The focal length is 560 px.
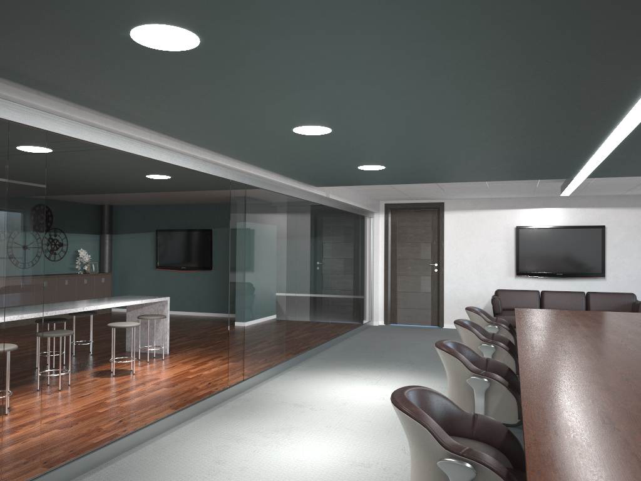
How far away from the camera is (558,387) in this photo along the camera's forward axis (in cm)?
229

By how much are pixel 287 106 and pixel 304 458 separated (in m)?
2.09

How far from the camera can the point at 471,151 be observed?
422 centimetres

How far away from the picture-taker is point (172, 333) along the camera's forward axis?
28.1 ft

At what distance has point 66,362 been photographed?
623cm

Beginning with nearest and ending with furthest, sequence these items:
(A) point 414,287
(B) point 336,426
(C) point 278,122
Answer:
(C) point 278,122
(B) point 336,426
(A) point 414,287

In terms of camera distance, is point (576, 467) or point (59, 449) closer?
point (576, 467)

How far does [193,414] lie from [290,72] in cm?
285

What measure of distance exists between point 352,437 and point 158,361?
3328 mm

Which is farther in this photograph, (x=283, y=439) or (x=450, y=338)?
(x=450, y=338)

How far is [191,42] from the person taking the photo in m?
2.05

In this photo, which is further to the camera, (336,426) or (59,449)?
(336,426)

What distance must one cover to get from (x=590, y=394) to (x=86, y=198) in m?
9.68

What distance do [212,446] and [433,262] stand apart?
21.8ft

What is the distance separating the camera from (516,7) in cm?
176

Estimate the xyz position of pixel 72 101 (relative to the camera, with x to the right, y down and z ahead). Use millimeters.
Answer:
(-1318, -736, 2947)

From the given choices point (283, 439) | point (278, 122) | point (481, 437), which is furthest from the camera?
point (283, 439)

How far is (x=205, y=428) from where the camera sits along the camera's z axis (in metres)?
3.94

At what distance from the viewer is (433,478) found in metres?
1.78

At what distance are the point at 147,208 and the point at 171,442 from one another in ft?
27.7

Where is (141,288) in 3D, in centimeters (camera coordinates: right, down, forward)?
(-369, 99, 1145)

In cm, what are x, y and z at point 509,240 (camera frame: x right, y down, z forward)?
(311, -1, 915)

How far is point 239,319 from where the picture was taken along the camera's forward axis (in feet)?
16.3
